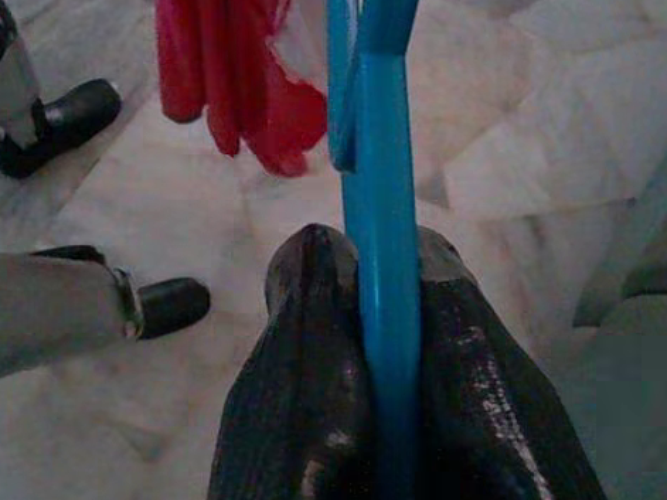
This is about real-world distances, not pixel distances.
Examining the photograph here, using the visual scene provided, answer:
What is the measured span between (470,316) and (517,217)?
0.740 m

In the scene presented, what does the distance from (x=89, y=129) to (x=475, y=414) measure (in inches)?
29.93

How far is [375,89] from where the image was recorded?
2.93 inches

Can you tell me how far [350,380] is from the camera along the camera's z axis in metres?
0.062

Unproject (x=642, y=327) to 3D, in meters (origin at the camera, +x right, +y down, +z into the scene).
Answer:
(0.229, 0.058, 0.432)

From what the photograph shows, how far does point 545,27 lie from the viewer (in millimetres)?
810

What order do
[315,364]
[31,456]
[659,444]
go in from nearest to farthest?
[315,364], [659,444], [31,456]

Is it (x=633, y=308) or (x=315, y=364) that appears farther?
(x=633, y=308)

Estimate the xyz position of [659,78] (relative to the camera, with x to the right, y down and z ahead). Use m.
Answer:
(0.470, -0.247, 0.816)

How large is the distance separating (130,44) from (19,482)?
22.27 inches

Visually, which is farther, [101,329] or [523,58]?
[523,58]

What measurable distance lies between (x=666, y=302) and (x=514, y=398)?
1.404 feet

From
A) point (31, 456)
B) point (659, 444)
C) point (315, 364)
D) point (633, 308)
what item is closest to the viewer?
point (315, 364)

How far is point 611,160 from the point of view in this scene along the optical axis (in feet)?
2.596

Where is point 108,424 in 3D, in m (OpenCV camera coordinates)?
(-0.272, 0.210, 0.695)

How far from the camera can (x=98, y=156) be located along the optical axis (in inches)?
28.97

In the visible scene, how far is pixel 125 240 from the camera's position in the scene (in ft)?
2.382

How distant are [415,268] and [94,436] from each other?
0.726 metres

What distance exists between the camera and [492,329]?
0.222 feet

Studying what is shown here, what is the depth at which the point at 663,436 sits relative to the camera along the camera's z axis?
0.379 meters

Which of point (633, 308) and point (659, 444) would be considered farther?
point (633, 308)

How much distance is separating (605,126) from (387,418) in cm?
84.6

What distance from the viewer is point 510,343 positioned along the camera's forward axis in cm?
6.7
